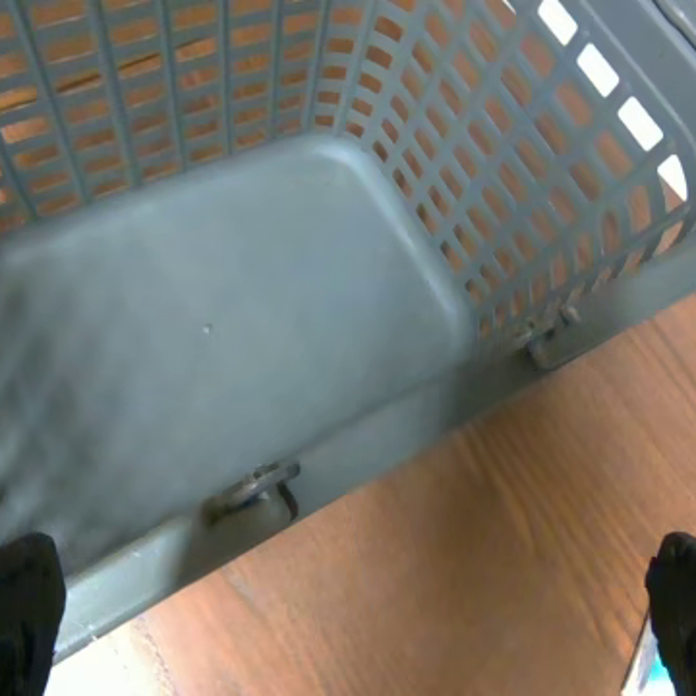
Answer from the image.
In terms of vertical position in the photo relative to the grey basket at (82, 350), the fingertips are further down.
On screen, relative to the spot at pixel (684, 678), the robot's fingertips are higher.
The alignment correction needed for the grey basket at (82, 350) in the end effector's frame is 182 mm left and 116 mm down.
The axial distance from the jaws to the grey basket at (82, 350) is 311 mm.
